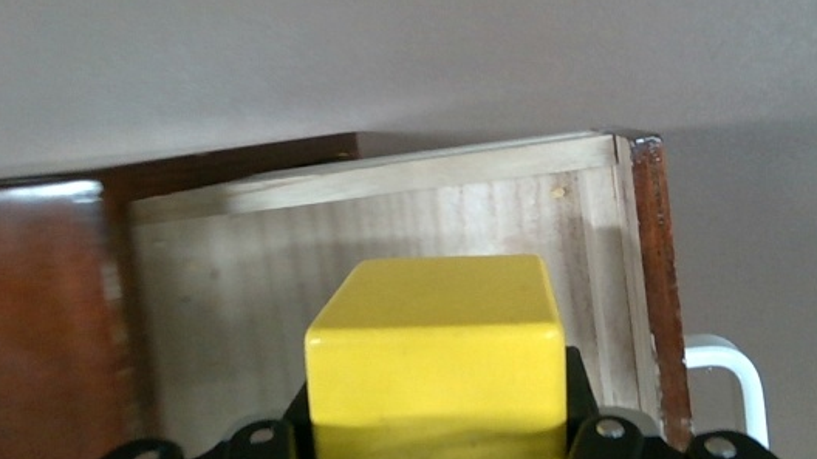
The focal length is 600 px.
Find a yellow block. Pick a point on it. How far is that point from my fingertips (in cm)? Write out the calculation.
Where the fingertips would meet: at (451, 374), depth ~ 16.4 cm
Yellow block: at (437, 402), depth ~ 11.2 cm
Ahead = object depth - fingertip depth = 11.2 - 16.4 = -5.2 cm
Right of the fingertips ~ 0.1 cm
Down from the fingertips ~ -1.3 cm
Total distance = sqrt(ahead**2 + right**2 + down**2) = sqrt((-5.2)**2 + 0.1**2 + (-1.3)**2) = 5.4 cm
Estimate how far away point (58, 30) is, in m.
0.379
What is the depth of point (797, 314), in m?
0.341
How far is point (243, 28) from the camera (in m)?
0.364
